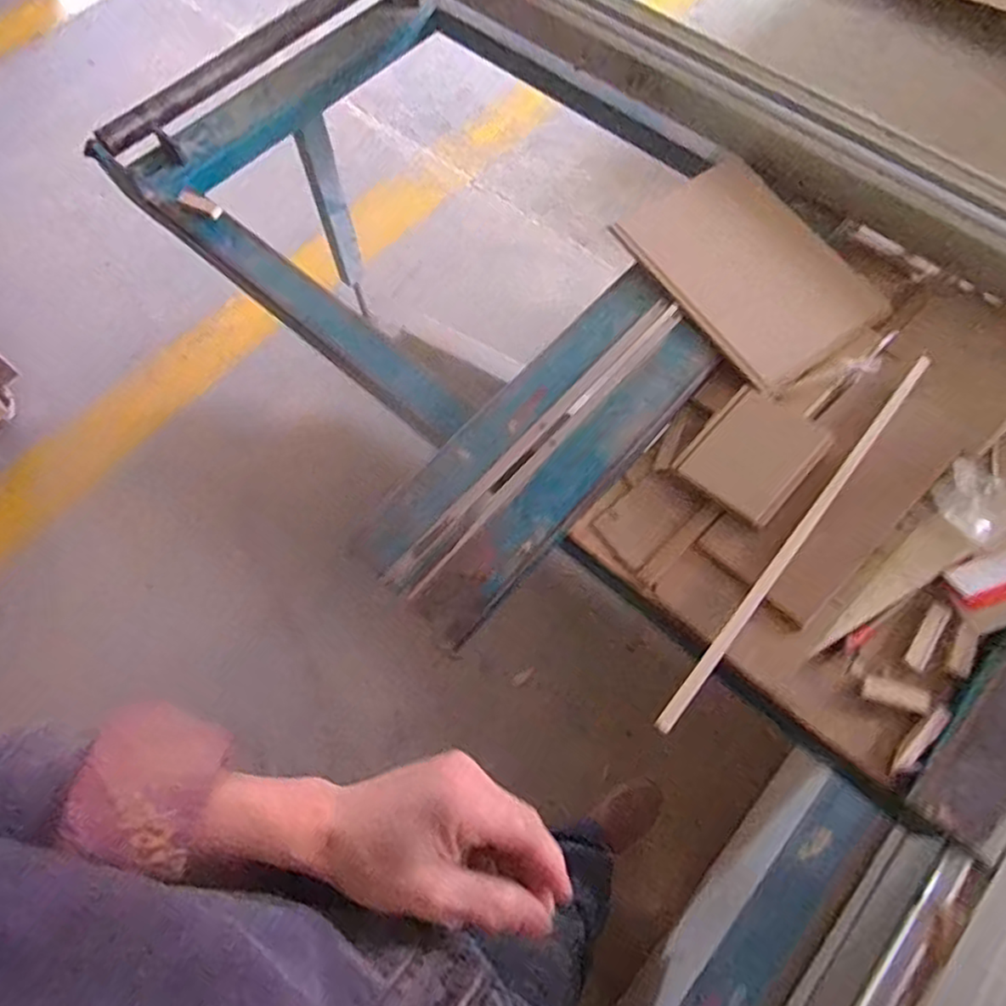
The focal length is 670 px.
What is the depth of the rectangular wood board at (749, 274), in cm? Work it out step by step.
Edge pixels: (676, 187), (832, 355)
True size ≈ 26.7 cm
Size in pixels = √((832 − 676)² + (355 − 187)²) = 229 px
Distance = focal length × true size / size in pixels = 670 × 26.7 / 229 = 78.1 cm
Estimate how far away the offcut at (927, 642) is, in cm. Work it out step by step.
Edge pixels: (944, 603), (911, 670)
True size ≈ 6.9 cm
Size in pixels = √((944 − 911)² + (670 − 603)²) = 75 px
Distance = focal length × true size / size in pixels = 670 × 6.9 / 75 = 61.6 cm
